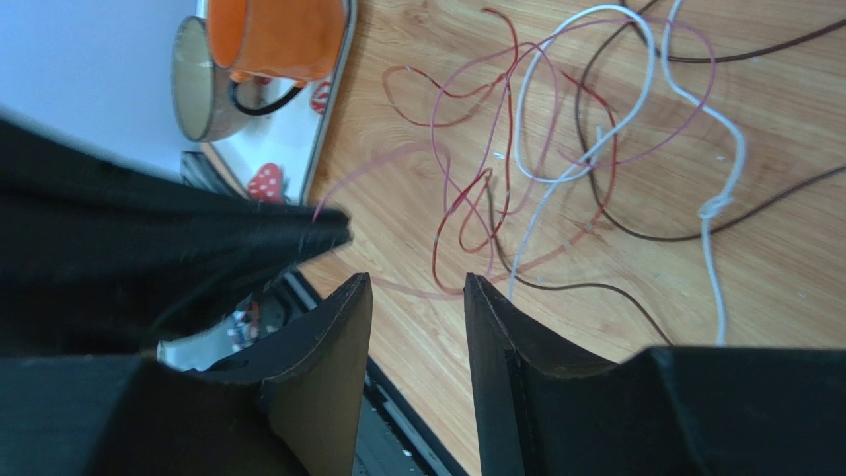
Operator: The orange mug's position minus the fingertip position, in camera axes x right, y down, z forward, units of inches: what is it?
Robot: -4.2, -6.6, 6.7
